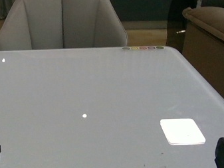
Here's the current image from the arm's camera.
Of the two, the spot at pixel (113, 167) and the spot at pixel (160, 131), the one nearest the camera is the spot at pixel (113, 167).
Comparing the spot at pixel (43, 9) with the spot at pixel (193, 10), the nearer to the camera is the spot at pixel (43, 9).
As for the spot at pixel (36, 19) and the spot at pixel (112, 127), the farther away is the spot at pixel (36, 19).
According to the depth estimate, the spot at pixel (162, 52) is 892 mm from the camera.
